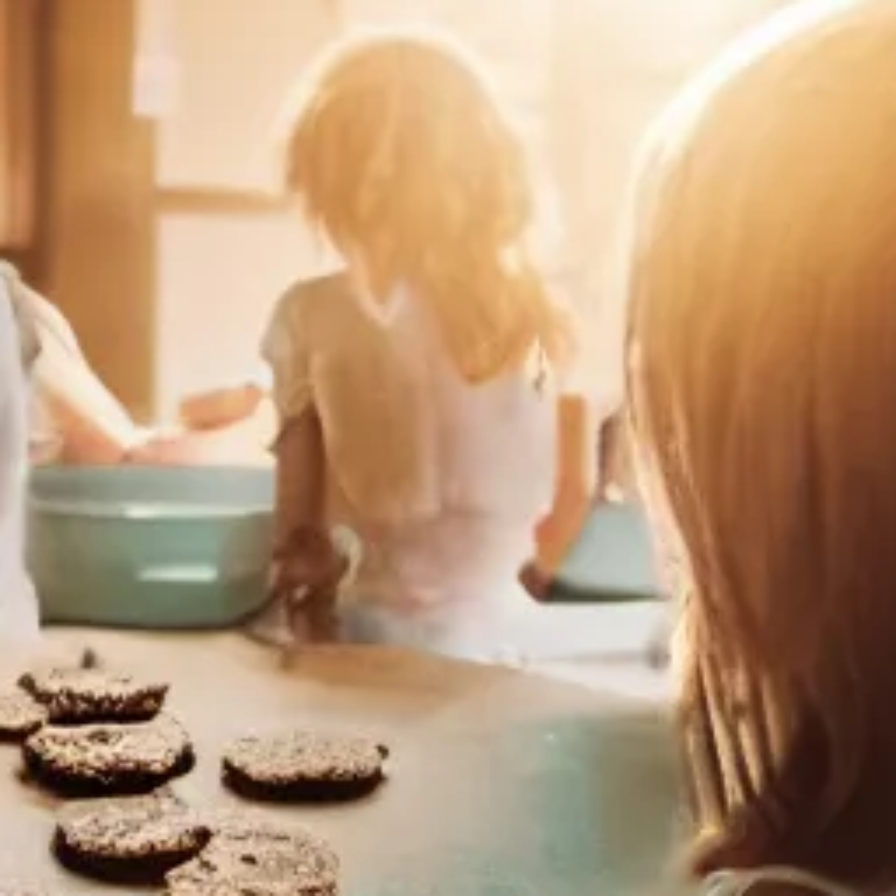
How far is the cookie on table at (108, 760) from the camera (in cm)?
100.2
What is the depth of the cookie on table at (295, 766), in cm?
100.0
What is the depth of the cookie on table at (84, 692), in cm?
109.0
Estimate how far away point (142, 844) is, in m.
0.905
